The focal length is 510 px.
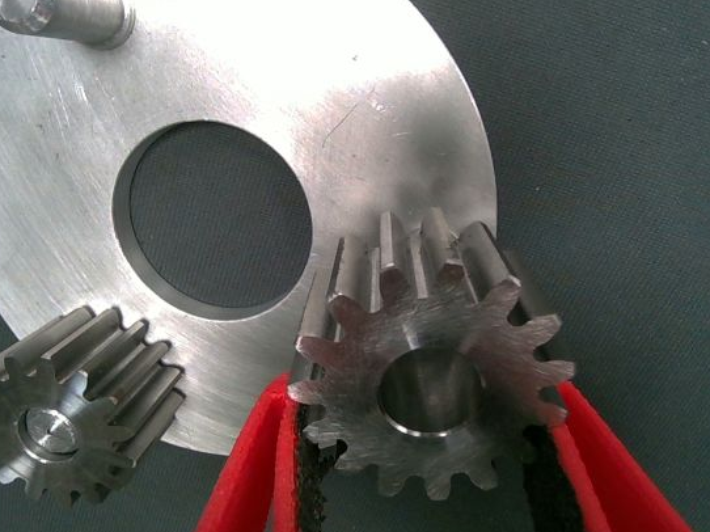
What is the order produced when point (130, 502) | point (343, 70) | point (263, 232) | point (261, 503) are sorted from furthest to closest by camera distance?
point (130, 502) > point (263, 232) > point (343, 70) > point (261, 503)

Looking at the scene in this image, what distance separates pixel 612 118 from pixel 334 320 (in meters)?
0.08

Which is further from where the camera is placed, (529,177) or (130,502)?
(130,502)

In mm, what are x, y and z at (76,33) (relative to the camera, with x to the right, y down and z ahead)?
(-55, -46, 99)

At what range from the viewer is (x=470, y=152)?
0.375 ft

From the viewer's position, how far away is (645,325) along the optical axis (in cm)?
12.9

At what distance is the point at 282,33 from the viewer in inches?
4.31

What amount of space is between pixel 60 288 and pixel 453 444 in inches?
4.46

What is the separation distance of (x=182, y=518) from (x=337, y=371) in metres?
0.13

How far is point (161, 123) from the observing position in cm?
12.0

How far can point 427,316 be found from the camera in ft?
0.23

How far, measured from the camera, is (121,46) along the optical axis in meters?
0.11

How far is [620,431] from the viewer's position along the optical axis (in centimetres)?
14.0

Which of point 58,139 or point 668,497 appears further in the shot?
point 668,497

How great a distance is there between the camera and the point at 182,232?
135 mm

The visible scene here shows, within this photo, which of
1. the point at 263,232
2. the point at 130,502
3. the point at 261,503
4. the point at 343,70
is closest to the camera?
the point at 261,503

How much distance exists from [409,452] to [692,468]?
0.11 metres

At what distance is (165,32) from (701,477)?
184 mm

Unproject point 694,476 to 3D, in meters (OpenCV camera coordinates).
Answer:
(0.098, 0.061, 0.142)

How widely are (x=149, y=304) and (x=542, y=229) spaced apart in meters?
0.10

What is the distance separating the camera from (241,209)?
0.428 feet

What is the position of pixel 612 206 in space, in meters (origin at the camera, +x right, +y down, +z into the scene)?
(0.062, -0.014, 0.120)
